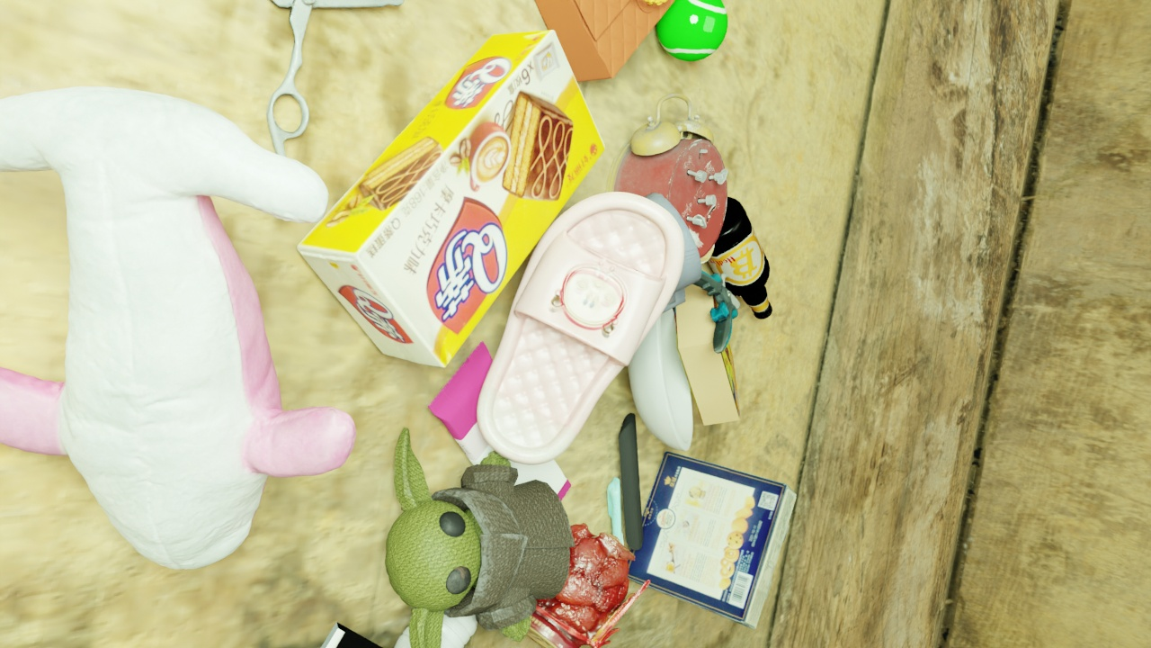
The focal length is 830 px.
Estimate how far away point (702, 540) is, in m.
0.843
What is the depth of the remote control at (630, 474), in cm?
83.8
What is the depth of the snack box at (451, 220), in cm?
57.4
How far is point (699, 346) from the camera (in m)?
0.841
